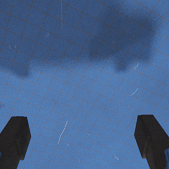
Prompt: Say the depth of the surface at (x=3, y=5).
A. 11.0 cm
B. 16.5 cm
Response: A.

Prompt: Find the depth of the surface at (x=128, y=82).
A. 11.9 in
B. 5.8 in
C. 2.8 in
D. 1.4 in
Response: B.

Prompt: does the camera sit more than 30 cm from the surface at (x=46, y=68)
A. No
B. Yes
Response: A.

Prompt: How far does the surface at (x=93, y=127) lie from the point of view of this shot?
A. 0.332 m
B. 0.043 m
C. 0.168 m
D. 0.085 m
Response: C.

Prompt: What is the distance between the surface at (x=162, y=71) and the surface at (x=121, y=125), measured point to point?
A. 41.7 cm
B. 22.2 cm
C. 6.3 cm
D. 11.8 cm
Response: C.

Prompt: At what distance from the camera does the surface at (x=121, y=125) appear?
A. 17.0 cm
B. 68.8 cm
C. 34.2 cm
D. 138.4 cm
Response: A.

